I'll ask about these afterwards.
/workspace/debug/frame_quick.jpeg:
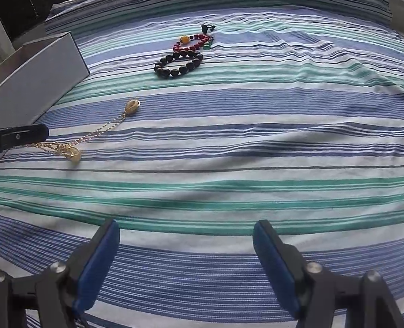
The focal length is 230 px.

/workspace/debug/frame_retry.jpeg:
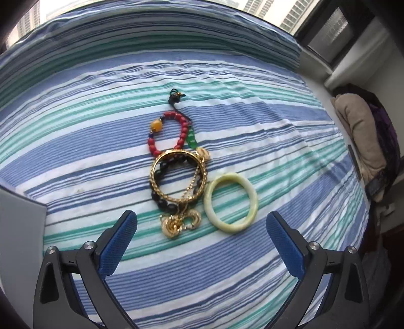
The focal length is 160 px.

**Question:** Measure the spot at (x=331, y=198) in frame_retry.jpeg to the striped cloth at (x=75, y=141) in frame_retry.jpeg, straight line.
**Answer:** 20.4 inches

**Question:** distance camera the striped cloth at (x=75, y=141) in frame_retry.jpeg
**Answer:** 6.6 inches

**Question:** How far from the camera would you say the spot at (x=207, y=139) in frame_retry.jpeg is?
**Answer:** 8.8 inches

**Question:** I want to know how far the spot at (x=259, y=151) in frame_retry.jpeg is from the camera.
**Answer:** 9.7 inches

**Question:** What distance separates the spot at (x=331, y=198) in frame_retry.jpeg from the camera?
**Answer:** 10.8 inches

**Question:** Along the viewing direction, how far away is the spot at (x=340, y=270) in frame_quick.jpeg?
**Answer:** 5.2 inches

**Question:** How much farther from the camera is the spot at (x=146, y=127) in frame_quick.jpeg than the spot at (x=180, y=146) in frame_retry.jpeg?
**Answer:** 1.8 inches

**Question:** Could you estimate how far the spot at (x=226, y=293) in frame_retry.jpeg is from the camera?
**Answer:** 6.0 inches

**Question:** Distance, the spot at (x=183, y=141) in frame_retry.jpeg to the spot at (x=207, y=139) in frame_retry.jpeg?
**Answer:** 1.5 inches

